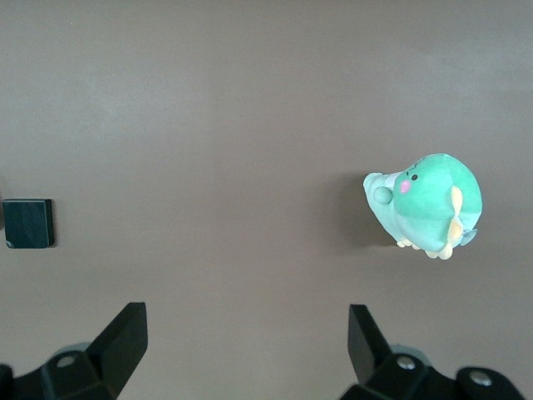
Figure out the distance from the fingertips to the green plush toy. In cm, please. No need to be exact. 32 cm
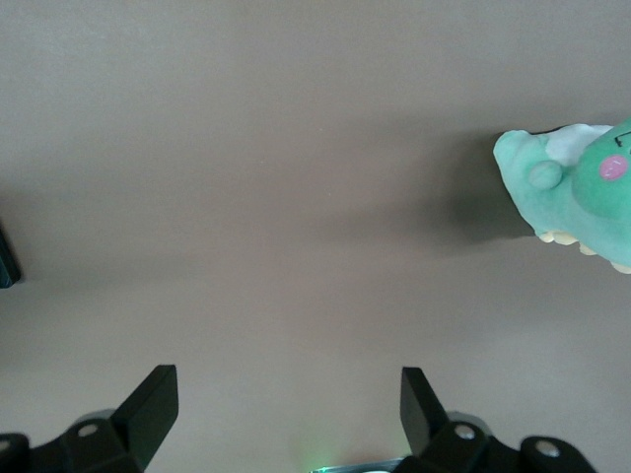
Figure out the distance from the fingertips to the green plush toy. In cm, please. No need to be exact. 29 cm
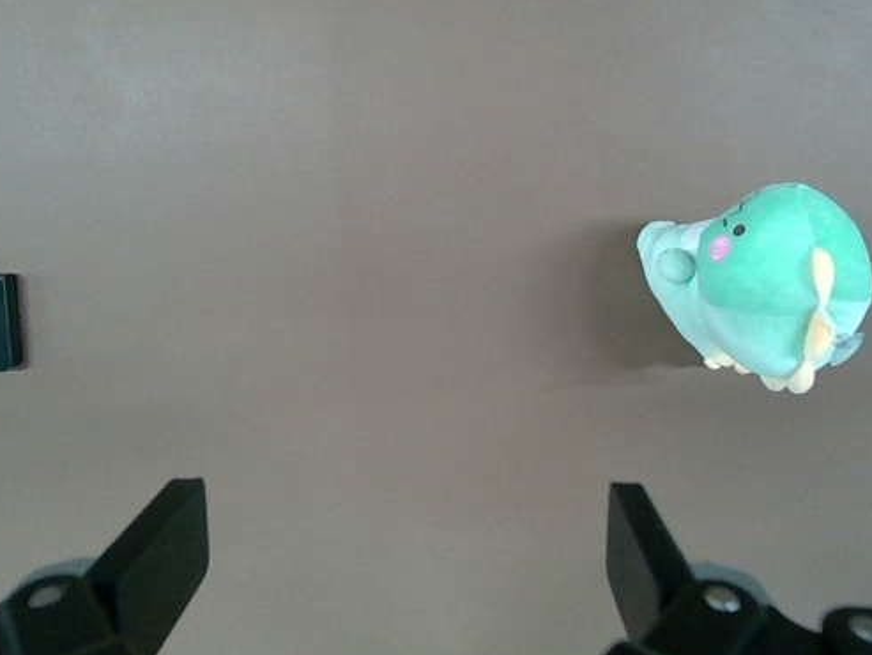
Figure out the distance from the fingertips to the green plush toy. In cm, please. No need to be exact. 32 cm
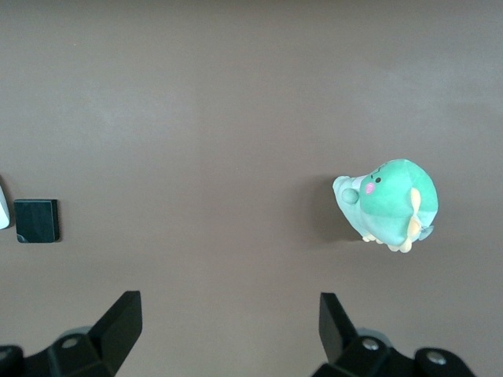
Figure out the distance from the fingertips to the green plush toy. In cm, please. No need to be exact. 32 cm
